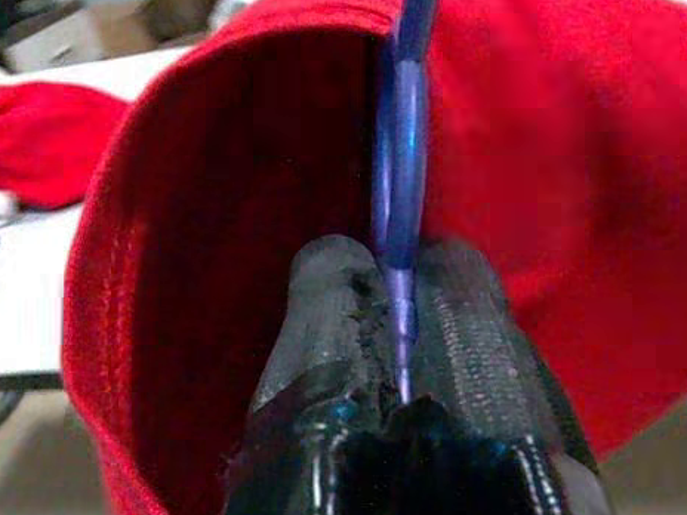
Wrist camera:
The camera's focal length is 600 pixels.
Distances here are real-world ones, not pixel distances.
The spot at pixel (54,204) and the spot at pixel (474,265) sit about 19.8 inches from each other.
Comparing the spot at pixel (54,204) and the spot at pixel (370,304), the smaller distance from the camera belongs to the spot at pixel (370,304).
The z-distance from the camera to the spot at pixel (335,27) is 3.5 inches.
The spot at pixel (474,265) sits 3.2 inches from the camera.
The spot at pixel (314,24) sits 3.5 inches from the camera.
